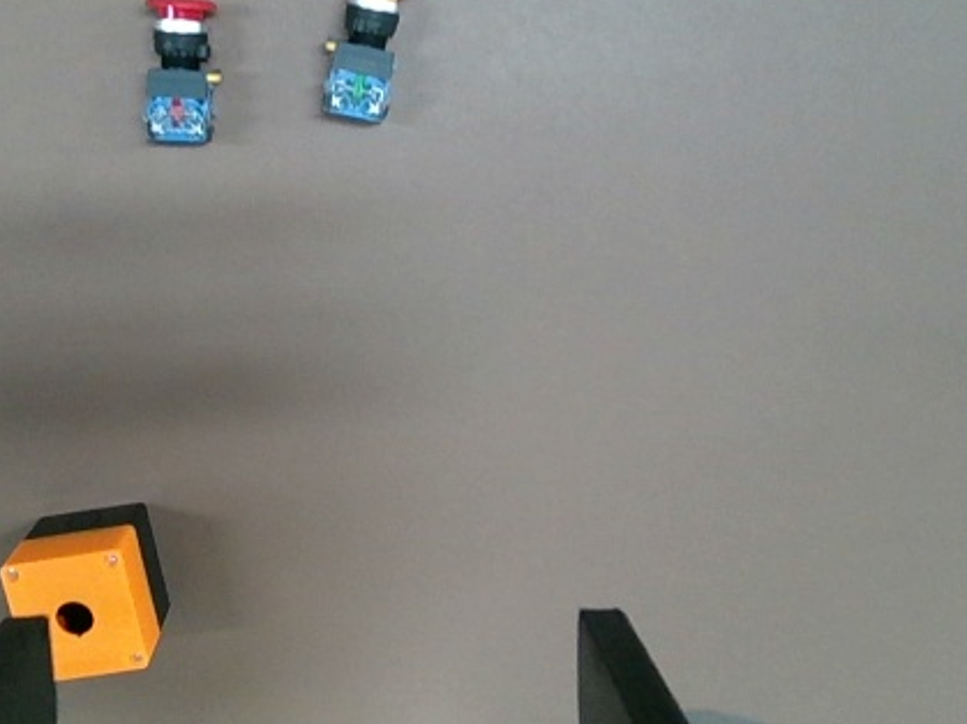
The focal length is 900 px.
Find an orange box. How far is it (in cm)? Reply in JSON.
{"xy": [84, 570], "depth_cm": 51.1}
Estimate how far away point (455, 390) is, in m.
0.553
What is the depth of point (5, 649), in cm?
13.3
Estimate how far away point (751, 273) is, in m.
0.537
